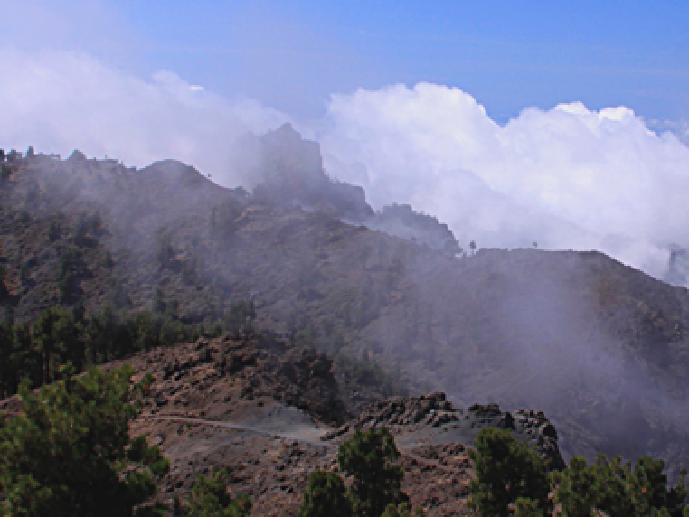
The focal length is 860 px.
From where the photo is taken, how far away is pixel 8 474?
15.8 m

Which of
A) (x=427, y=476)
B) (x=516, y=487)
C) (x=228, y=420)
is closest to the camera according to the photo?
(x=516, y=487)

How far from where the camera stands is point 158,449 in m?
15.6

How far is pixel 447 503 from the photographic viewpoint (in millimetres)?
38720

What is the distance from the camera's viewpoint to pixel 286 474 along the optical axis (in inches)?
1781

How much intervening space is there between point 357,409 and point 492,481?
46819mm

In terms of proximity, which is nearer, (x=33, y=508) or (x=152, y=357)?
(x=33, y=508)

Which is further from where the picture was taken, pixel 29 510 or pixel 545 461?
pixel 545 461

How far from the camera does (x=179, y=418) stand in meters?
59.0

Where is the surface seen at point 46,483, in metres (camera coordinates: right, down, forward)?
(-4.82, 3.79, 15.83)

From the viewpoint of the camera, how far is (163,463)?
1635 centimetres

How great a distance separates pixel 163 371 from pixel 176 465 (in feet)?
59.8

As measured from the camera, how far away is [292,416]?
5639cm

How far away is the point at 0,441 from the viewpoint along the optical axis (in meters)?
16.0

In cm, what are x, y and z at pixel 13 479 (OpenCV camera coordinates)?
(-529, 369, 1578)

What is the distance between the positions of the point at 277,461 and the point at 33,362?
43.7m

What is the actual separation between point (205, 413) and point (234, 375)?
16.4 ft

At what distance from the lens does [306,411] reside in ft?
193

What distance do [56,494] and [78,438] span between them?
3.15 ft

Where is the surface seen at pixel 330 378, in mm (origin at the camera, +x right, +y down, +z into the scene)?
(-843, 10201, 74802)

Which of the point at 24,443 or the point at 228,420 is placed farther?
the point at 228,420

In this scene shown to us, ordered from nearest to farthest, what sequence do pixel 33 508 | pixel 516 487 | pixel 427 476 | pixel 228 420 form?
pixel 33 508
pixel 516 487
pixel 427 476
pixel 228 420

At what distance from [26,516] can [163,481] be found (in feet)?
115
